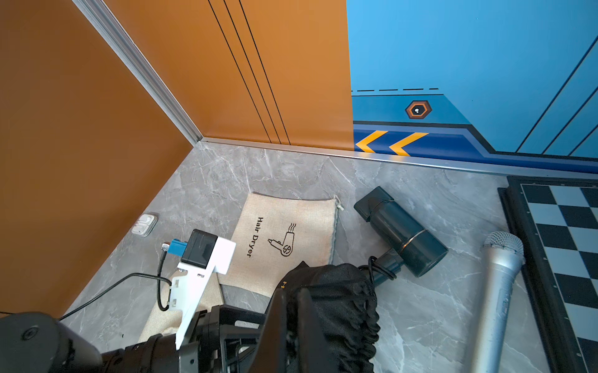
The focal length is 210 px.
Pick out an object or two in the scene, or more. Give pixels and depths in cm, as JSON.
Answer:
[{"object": "dark hair dryer", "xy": [400, 232], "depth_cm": 35.1}]

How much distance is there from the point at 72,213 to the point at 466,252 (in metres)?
0.902

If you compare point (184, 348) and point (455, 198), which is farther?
point (455, 198)

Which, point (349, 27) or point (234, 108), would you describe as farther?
point (234, 108)

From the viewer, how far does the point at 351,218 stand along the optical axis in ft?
1.493

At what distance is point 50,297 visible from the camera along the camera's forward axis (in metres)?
0.536

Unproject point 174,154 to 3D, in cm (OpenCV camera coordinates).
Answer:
(-43.6, -9.5, 77.4)

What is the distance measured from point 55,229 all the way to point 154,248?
0.239 metres

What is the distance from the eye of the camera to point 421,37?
342 millimetres

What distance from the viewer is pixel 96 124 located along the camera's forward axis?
1.872 ft

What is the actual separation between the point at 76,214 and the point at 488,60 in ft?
3.133

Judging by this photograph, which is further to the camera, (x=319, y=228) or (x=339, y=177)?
(x=339, y=177)

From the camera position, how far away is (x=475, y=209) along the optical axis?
39.8cm

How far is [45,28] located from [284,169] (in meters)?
0.617

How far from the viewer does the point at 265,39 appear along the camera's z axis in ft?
1.450

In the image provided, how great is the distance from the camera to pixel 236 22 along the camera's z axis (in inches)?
17.19

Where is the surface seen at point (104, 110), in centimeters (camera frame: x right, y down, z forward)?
(-52.0, -18.6, 57.9)

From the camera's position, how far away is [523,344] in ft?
0.935
